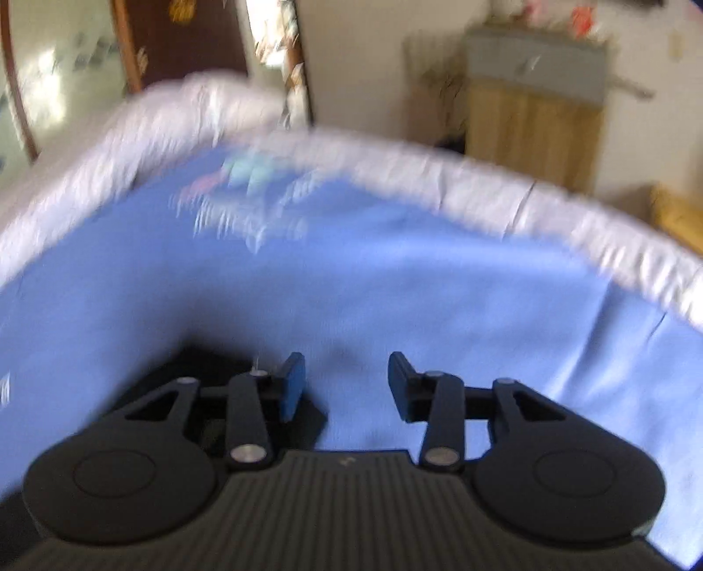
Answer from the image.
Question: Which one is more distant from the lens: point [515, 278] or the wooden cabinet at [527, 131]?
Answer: The wooden cabinet at [527, 131].

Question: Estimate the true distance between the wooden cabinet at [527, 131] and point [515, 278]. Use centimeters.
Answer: Looks like 69.8 cm.

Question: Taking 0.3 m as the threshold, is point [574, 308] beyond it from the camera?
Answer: No

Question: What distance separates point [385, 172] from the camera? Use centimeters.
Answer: 42.8 cm, roughly.

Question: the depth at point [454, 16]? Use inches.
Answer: 34.5 in.

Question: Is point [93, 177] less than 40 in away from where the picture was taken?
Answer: Yes

